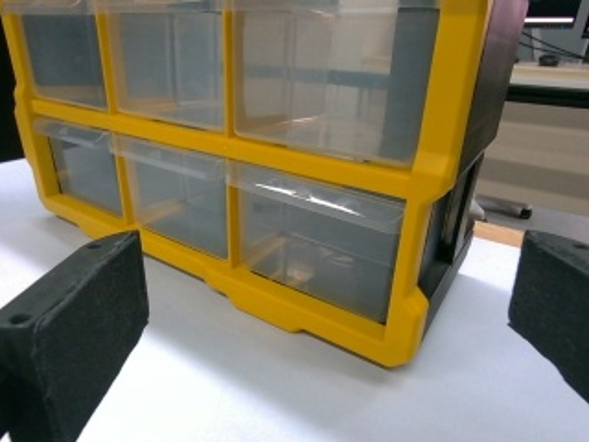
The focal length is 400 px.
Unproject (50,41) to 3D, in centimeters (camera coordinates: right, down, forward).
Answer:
(-20.4, -15.0, 33.0)

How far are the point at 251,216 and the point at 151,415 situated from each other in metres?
0.130

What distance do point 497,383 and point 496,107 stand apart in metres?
0.164

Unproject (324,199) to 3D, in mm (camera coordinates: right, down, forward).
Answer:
(16, -11, 217)

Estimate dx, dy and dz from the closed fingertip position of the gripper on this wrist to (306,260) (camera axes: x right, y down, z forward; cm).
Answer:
(0.0, 1.9, 14.6)

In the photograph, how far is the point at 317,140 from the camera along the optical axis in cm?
22.0

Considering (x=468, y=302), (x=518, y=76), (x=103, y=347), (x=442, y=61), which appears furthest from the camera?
(x=518, y=76)

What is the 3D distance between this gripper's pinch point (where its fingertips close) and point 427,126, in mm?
96

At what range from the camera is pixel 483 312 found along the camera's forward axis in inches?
11.39

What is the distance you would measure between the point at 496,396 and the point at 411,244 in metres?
0.103

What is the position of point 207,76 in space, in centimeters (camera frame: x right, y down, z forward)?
(-5.5, -9.1, 25.1)

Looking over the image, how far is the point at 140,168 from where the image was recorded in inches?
12.59

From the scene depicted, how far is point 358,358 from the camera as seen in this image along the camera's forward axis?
244mm

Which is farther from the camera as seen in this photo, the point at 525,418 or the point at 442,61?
the point at 525,418

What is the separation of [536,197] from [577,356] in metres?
1.388

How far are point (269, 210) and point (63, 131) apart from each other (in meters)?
0.215

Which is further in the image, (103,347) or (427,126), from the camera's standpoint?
(427,126)

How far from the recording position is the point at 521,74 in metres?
1.164

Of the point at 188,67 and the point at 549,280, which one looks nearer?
the point at 549,280

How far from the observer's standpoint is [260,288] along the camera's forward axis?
0.883ft

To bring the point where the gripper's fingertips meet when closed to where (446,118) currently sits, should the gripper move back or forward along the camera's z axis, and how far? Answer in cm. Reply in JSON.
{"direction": "forward", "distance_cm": 6.0}

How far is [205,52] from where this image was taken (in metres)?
0.245

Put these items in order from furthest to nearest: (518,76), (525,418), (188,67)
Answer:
(518,76) > (188,67) > (525,418)

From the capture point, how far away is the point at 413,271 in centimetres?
20.6

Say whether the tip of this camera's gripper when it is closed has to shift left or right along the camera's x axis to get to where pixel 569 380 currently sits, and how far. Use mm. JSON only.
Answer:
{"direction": "right", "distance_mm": 47}

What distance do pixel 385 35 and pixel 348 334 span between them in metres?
0.161

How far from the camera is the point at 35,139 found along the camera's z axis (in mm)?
381
